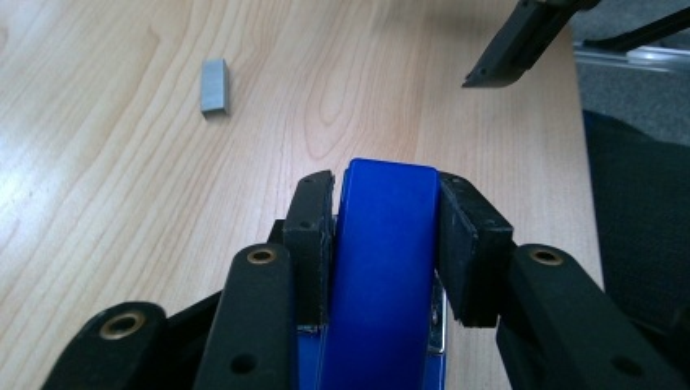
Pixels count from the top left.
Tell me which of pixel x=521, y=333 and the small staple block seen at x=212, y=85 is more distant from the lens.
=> small staple block seen at x=212, y=85
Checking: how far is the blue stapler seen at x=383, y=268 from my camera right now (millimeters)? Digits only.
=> 85
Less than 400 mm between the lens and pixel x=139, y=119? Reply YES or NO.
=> YES
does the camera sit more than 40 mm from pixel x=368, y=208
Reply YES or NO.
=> YES
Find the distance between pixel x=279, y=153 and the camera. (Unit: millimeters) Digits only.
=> 175
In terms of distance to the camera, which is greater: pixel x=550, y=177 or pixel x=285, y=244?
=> pixel x=550, y=177
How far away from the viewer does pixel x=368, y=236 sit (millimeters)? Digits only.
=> 86
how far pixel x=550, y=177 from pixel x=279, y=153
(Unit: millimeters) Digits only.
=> 130
